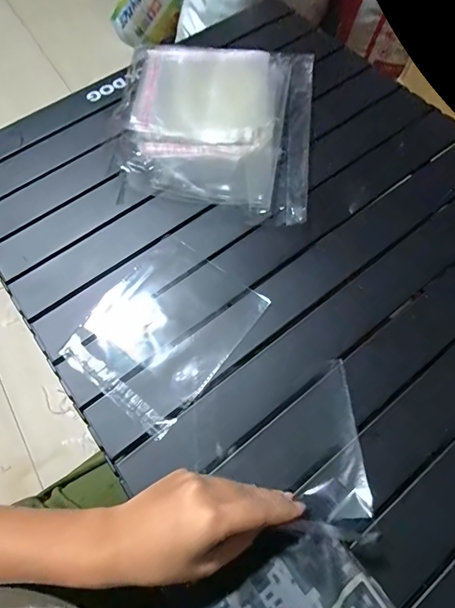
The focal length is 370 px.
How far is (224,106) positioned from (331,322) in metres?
0.33

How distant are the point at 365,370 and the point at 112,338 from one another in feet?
0.85

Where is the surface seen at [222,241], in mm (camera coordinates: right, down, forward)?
(-6, -73, 430)

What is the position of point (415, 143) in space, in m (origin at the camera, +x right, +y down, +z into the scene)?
(0.251, -0.213, 0.493)

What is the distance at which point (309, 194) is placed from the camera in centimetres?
45.0

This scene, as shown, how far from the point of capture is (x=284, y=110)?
0.50 meters

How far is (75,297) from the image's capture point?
411mm

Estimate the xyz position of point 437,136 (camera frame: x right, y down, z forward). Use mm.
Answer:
(282, -224, 496)

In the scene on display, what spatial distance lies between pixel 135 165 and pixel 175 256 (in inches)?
5.72

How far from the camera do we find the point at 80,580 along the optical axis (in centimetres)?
24.8

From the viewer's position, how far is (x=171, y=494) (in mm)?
257

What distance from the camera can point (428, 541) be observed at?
310mm

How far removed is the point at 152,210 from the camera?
0.46 m

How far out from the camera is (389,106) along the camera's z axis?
0.53 meters

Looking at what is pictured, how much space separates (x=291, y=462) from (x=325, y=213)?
0.28 metres

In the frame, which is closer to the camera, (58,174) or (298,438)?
(298,438)

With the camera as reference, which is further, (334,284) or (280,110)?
(280,110)

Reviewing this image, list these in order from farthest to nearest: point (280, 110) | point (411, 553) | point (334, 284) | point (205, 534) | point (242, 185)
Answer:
point (280, 110) → point (242, 185) → point (334, 284) → point (411, 553) → point (205, 534)

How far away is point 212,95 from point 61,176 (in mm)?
231

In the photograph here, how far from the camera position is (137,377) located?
0.37 m

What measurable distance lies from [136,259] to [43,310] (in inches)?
4.48

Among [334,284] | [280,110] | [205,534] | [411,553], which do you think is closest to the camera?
[205,534]
